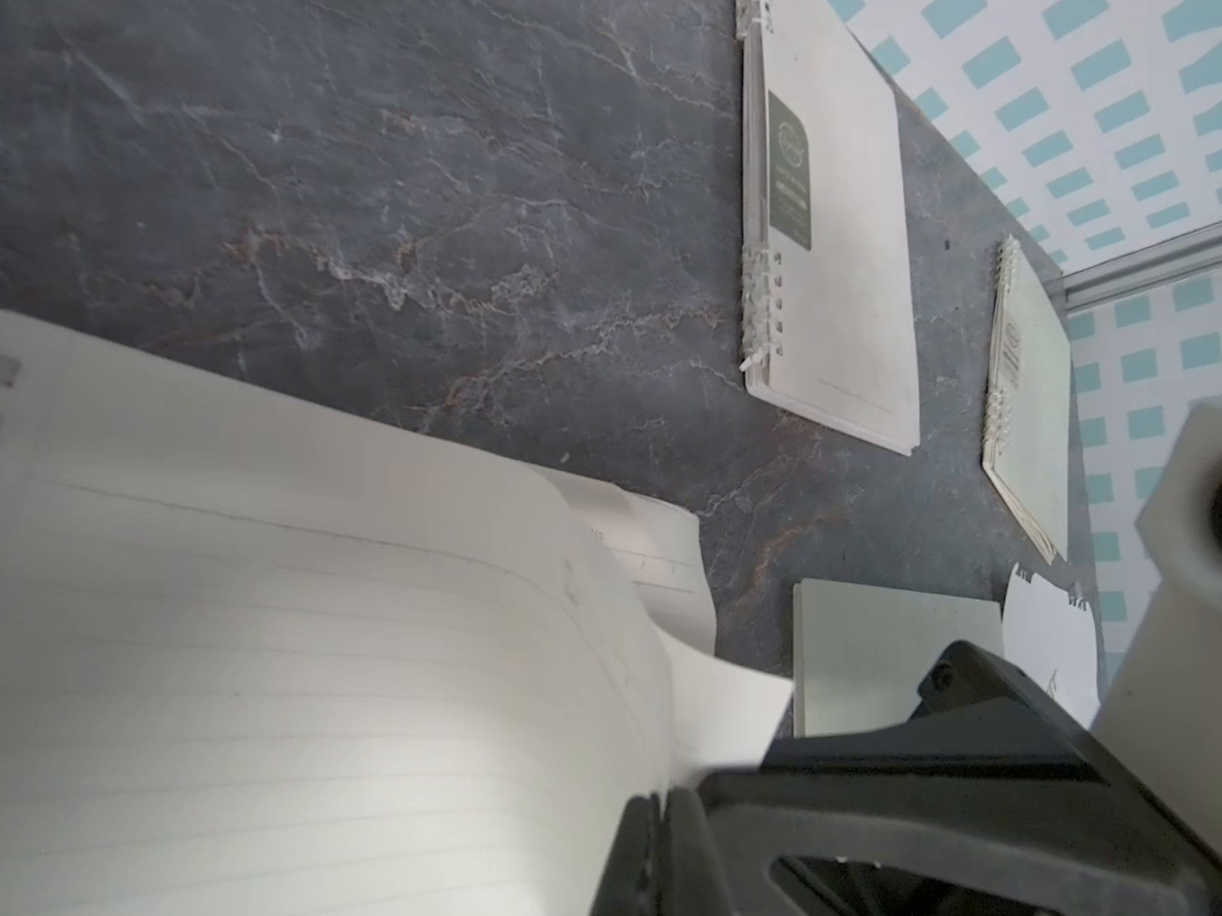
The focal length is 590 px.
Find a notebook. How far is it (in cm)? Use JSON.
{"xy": [1025, 424], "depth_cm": 45.5}
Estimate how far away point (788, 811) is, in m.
0.102
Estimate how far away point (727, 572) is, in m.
0.229
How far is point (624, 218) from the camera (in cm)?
21.5
